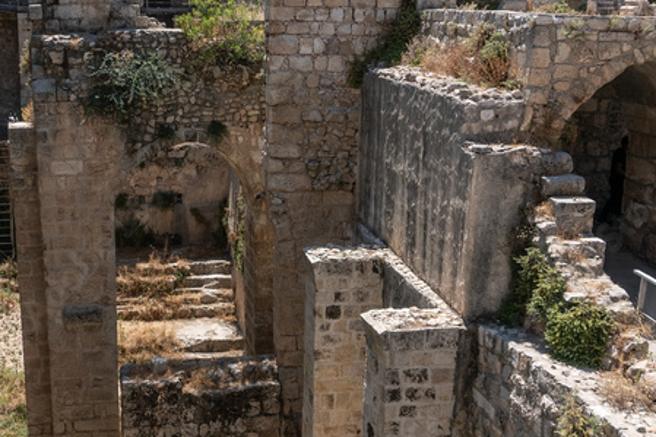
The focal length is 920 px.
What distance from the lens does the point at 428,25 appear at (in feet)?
30.5

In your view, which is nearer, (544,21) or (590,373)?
(590,373)

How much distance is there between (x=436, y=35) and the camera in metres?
9.02

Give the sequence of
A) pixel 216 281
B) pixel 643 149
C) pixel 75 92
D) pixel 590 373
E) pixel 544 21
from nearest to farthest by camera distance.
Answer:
pixel 590 373, pixel 544 21, pixel 643 149, pixel 75 92, pixel 216 281

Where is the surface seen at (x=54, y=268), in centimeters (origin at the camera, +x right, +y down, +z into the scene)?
(-349, 63, 1143)

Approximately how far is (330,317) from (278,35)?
10.4 feet

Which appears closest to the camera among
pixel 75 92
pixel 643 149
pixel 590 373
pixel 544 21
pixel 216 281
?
pixel 590 373

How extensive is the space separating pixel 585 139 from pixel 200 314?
8.47m

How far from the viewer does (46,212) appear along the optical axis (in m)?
11.3

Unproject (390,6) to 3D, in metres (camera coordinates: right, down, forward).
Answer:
(0.64, -2.22, 9.79)

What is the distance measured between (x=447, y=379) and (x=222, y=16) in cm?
651

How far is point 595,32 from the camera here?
7.64 metres

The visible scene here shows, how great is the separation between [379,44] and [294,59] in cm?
91

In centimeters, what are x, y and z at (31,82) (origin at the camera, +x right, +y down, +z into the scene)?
(-372, -170, 1125)

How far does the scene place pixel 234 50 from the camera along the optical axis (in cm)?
1175

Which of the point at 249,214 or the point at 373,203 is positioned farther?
the point at 249,214

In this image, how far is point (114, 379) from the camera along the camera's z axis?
11832 millimetres

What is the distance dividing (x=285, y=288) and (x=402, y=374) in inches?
181

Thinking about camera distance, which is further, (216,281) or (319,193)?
(216,281)

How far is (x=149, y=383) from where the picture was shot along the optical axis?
10.7 meters

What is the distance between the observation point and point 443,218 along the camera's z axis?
290 inches

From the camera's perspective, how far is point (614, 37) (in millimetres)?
7678

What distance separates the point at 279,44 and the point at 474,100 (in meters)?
3.29
